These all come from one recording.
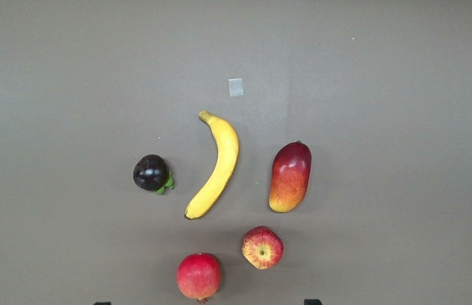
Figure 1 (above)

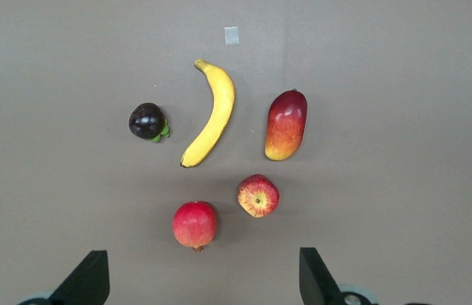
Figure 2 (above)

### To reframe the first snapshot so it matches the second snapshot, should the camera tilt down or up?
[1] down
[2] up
[1]

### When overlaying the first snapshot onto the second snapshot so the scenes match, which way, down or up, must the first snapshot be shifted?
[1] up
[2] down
[1]

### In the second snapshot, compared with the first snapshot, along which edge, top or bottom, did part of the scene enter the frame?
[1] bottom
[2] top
[1]

